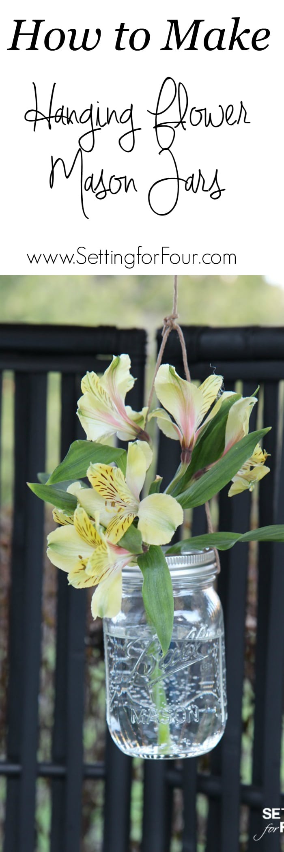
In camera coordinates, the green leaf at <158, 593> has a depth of 0.634 m.
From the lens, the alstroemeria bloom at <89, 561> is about 0.618 m away.
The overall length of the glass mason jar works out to 0.139 m.
